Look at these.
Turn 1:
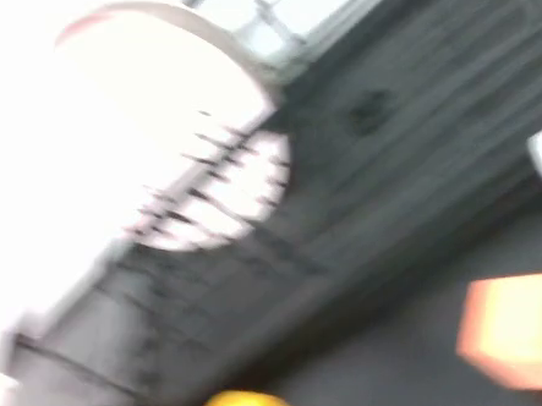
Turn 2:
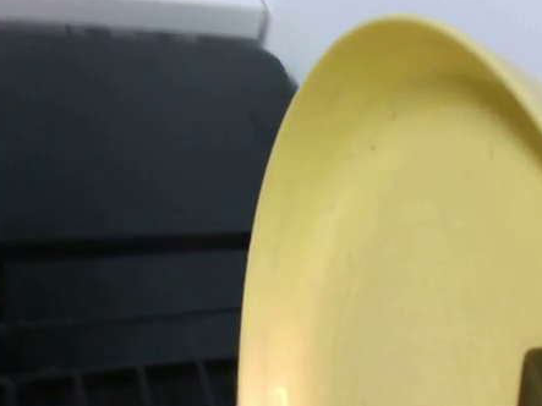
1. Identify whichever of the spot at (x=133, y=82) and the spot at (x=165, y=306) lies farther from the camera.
the spot at (x=133, y=82)
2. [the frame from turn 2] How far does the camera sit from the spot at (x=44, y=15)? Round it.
about 63 cm
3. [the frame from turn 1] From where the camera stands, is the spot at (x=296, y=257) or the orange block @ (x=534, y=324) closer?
the orange block @ (x=534, y=324)
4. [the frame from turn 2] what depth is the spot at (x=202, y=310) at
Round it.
about 41 cm
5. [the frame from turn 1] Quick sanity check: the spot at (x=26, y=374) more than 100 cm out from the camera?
no
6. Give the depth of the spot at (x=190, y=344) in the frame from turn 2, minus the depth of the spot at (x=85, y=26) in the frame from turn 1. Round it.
-10 cm
